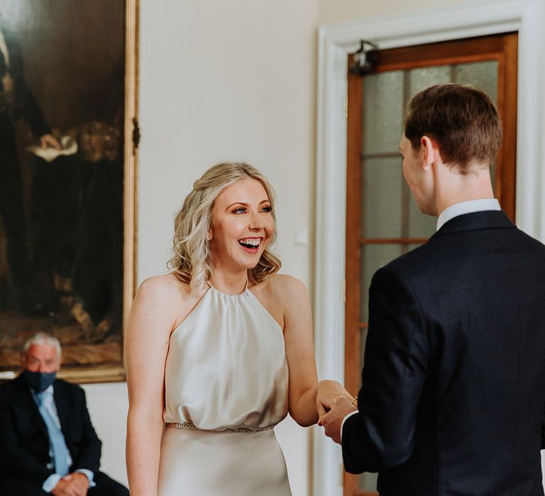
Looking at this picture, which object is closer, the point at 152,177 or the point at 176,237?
the point at 176,237

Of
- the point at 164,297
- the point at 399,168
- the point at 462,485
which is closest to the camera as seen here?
the point at 462,485

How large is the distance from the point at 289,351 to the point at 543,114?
277 centimetres

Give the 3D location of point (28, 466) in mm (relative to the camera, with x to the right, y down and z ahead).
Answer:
(-1061, 953, 3488)

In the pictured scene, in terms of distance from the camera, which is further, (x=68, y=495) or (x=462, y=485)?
(x=68, y=495)

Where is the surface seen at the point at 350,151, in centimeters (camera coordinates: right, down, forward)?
(53, -65, 544)

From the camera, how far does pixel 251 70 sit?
5105 mm

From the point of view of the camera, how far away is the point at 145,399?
7.78 feet

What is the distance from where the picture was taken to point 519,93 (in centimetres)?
473

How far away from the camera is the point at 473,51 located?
196 inches

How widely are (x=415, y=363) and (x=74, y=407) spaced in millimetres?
2374

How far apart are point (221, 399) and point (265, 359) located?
0.62ft

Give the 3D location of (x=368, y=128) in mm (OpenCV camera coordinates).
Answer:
(650, -809, 5418)

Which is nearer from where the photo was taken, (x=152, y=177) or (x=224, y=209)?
(x=224, y=209)

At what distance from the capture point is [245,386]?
2.51 metres

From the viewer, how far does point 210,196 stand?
252 cm

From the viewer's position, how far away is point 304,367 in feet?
8.49

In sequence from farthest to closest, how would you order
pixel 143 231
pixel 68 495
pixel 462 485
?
pixel 143 231
pixel 68 495
pixel 462 485

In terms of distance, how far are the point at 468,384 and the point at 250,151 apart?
3434 mm

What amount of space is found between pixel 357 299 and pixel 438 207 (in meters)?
3.51

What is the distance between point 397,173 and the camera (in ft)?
17.4

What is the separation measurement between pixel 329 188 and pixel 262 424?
10.1 ft

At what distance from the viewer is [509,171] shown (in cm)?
483
